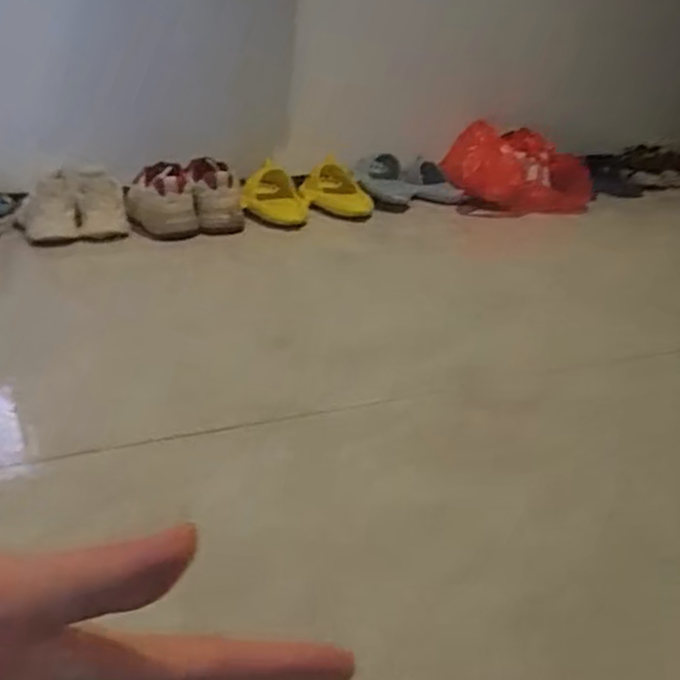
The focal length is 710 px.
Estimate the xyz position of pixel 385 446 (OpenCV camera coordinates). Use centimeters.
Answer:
(3.9, 9.2, 61.2)

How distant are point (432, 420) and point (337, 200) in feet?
2.78

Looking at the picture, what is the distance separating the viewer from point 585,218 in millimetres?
1452

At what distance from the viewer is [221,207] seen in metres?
1.22

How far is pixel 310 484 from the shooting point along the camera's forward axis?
553 mm

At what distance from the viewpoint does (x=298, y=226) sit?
136.5 centimetres

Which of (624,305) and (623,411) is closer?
(623,411)

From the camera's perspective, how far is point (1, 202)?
47.61 inches

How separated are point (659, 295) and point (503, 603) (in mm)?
718

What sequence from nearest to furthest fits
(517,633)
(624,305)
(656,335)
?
1. (517,633)
2. (656,335)
3. (624,305)

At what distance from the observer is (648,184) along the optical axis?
70.98 inches

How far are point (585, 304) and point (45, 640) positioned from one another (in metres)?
0.94

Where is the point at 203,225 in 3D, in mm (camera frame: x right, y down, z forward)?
(-239, -201, 1246)

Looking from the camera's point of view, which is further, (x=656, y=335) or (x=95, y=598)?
(x=656, y=335)

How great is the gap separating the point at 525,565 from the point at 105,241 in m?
0.97

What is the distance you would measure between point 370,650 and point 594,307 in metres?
0.69

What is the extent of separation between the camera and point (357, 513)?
0.53m

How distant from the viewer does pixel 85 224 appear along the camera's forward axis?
4.075ft

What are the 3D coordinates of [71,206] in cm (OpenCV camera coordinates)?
(-46.4, -23.0, 123.0)

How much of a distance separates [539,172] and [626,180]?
420 mm

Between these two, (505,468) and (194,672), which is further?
(505,468)

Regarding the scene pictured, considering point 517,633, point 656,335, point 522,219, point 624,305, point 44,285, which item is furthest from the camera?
point 522,219

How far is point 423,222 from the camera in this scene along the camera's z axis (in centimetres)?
144.0
